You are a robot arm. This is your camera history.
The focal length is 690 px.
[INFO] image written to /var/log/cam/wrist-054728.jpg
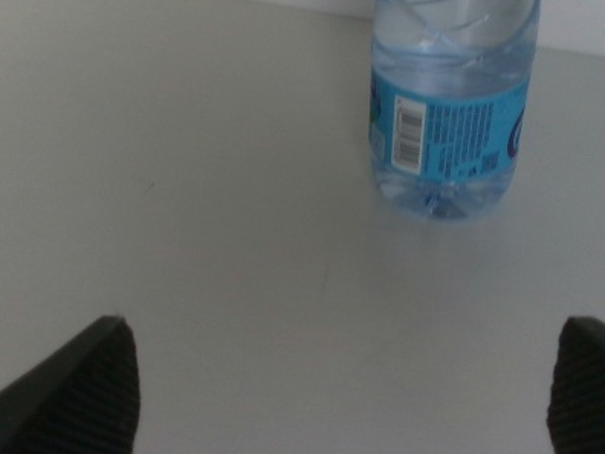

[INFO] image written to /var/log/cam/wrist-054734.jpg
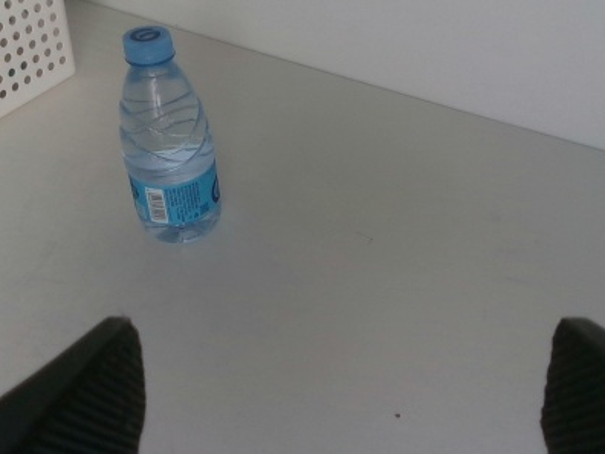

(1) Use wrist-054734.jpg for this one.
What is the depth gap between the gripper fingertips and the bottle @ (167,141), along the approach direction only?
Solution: 360 millimetres
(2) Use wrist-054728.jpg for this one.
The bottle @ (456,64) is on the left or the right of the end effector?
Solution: Right
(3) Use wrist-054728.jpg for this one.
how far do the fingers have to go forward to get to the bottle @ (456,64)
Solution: 174 millimetres
